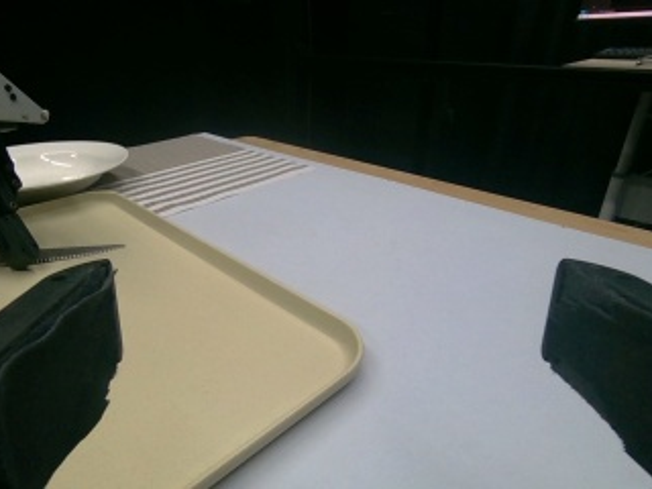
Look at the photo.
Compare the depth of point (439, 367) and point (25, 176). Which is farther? point (25, 176)
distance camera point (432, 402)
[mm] 232 mm
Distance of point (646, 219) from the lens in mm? 1542 mm
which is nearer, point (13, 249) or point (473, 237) point (13, 249)
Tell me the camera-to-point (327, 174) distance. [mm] 572 mm
